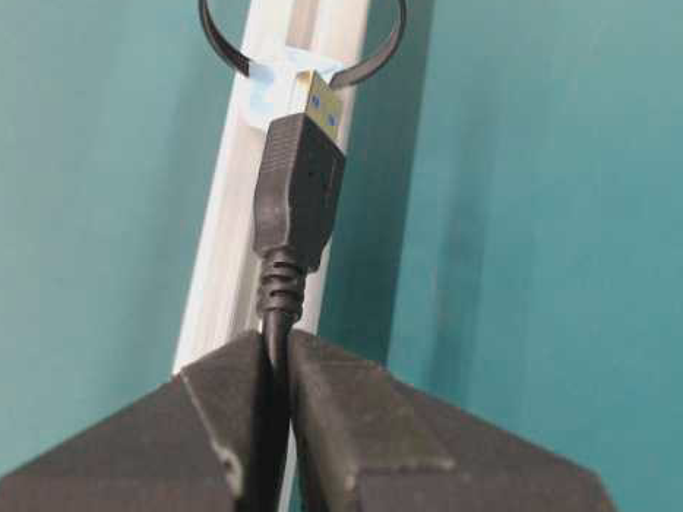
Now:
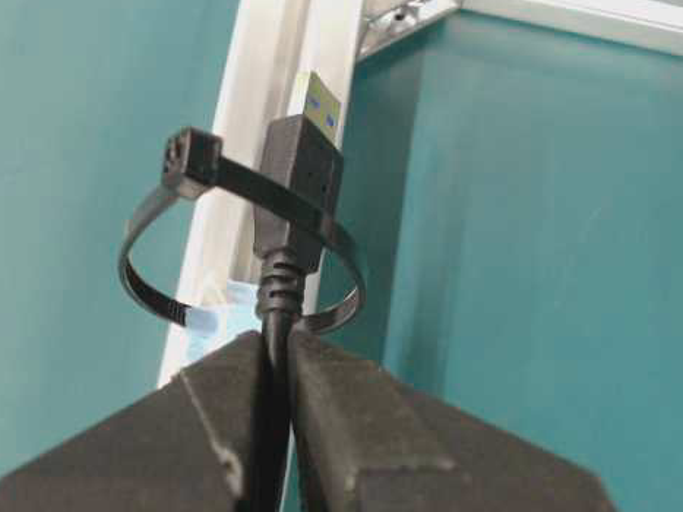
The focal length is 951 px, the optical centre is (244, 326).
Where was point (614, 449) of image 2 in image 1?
[619, 220]
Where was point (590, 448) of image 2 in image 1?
[597, 218]
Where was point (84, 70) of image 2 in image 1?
out of view
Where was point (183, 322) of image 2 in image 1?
[247, 73]
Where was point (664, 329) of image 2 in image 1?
[664, 124]
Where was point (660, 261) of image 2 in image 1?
[661, 68]
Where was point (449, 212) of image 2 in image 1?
[472, 25]
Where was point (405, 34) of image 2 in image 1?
out of view
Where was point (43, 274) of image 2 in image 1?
[117, 70]
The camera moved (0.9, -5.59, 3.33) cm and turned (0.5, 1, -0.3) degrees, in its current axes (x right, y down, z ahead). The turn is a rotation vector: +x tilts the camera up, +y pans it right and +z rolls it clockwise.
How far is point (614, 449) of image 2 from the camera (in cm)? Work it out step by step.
In image 1: (619, 220)
Lens distortion: small
Without the rotation = (619, 220) rotated by (-0.5, -1, 0.3) degrees = (600, 231)
Disparity in y = 231 - 449 = -218 px
Pixels from centre = 231 - 326 = -95 px
Depth = (focal length * move down - pixels from centre * move ahead) / disparity = (951 * (-5.59) - (-95) * 3.33) / (-218) = (-5316.09 - (-316.35)) / (-218) = -4999.74 / (-218) = 22.9 cm
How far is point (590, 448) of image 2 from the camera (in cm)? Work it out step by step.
In image 1: (597, 218)
Lens distortion: small
Without the rotation = (597, 218) rotated by (-0.5, -1, 0.3) degrees = (578, 229)
Disparity in y = 229 - 448 = -219 px
Pixels from centre = 229 - 326 = -97 px
Depth = (focal length * move down - pixels from centre * move ahead) / disparity = (951 * (-5.59) - (-97) * 3.33) / (-219) = (-5316.09 - (-323.01)) / (-219) = -4993.08 / (-219) = 22.8 cm
